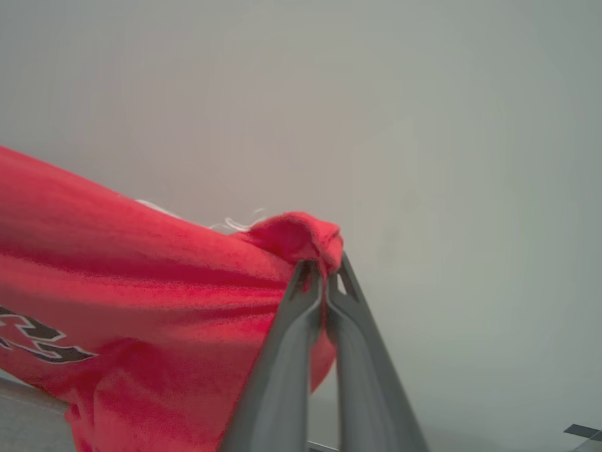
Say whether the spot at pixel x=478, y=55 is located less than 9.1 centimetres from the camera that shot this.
no

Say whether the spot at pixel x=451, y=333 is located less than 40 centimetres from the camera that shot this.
yes

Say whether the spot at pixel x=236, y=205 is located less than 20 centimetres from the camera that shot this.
no

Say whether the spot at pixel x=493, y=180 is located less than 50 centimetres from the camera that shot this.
yes

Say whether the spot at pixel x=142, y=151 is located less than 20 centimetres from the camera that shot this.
no

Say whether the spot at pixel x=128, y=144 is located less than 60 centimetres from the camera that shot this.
yes

